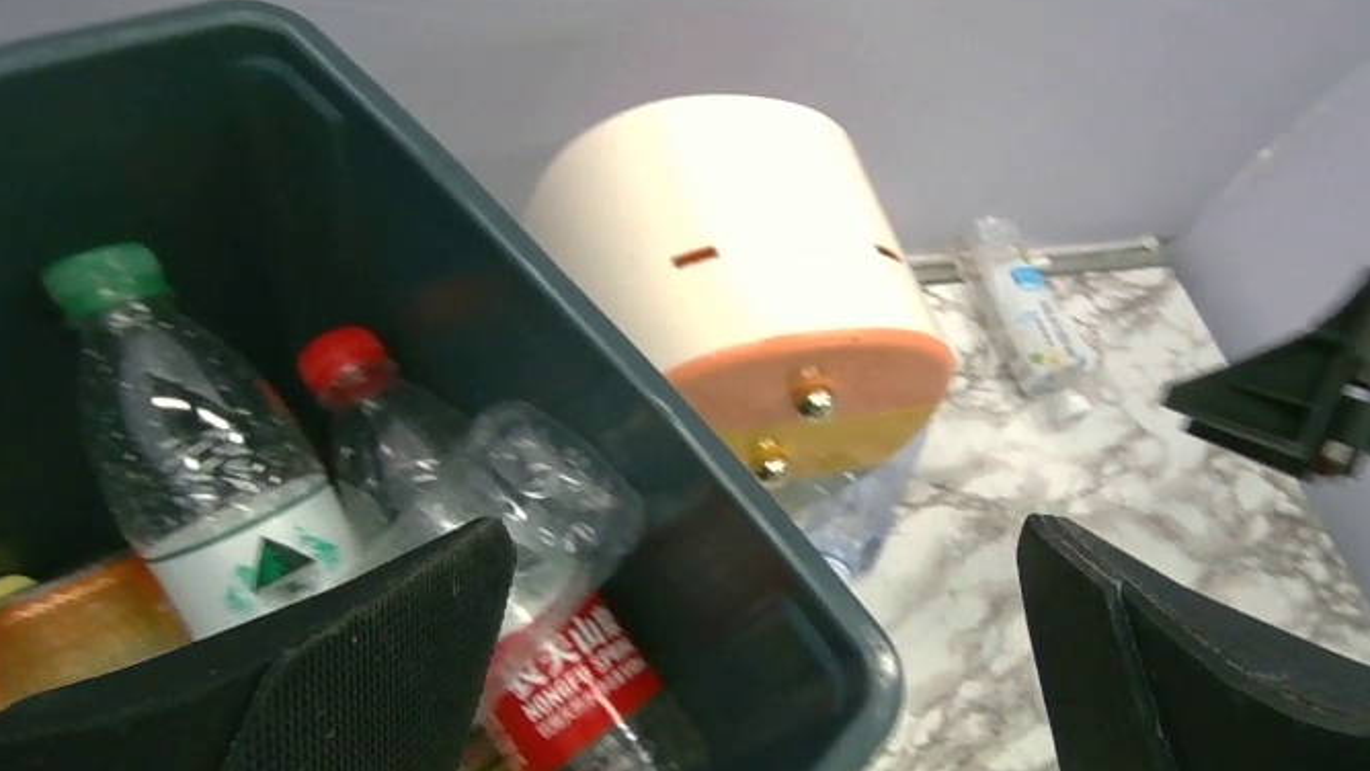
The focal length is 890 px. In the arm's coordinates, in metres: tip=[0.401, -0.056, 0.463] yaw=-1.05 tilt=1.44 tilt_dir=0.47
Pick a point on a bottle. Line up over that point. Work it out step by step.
Bottle: at (220, 499)
Spot straight below the gripper: (568, 761)
Error right in the image ≈ -0.128 m
Error up in the image ≈ 0.073 m
Image right, in the arm's axes = (cos(yaw), sin(yaw)) = (cos(-1.05), sin(-1.05)) = (0.498, -0.867)
Image up, in the arm's axes = (-sin(yaw), cos(yaw)) = (0.867, 0.498)
Move = error right × image right + error up × image up = -0.128 × (0.498, -0.867) + 0.073 × (0.867, 0.498) = (0.000, 0.147) m
New position = tip + move = (0.401, -0.056) + (0.000, 0.147) = (0.401, 0.091) m
Distance to move = √(0.000² + 0.147²) = 0.147 m
Already lined up (within 0.02 m)? 0.147 ≥ 0.02, so no
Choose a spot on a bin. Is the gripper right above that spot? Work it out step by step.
Bin: at (179, 130)
Spot straight below the gripper: (568, 761)
Error right in the image ≈ -0.164 m
Error up in the image ≈ 0.177 m
Image right, in the arm's axes = (cos(yaw), sin(yaw)) = (cos(-1.05), sin(-1.05)) = (0.498, -0.867)
Image up, in the arm's axes = (-sin(yaw), cos(yaw)) = (0.867, 0.498)
Move = error right × image right + error up × image up = -0.164 × (0.498, -0.867) + 0.177 × (0.867, 0.498) = (0.072, 0.230) m
New position = tip + move = (0.401, -0.056) + (0.072, 0.230) = (0.473, 0.174) m
Distance to move = √(0.072² + 0.230²) = 0.241 m
Lined up (within 0.02 m)? 0.241 ≥ 0.02, so no
